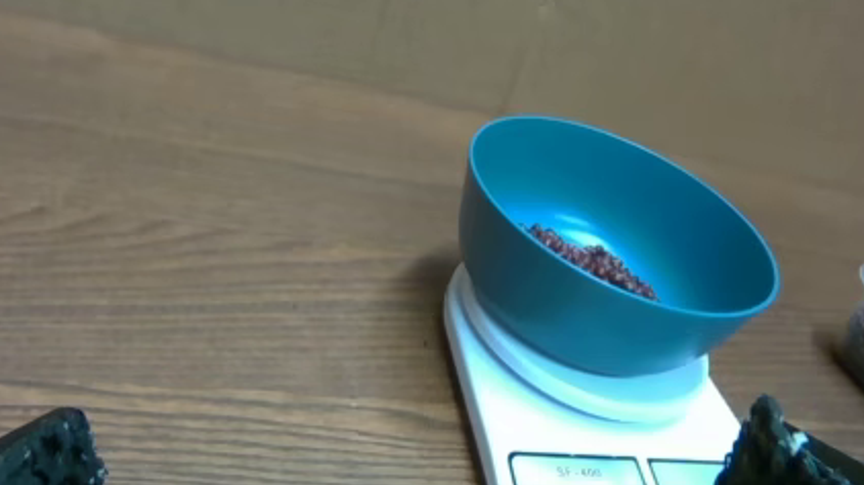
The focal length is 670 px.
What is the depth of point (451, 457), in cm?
30.7
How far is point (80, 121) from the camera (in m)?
0.438
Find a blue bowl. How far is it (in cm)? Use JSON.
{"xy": [562, 177], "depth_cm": 41.8}
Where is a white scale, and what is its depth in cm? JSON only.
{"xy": [602, 447], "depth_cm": 31.1}
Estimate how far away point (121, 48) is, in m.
0.543
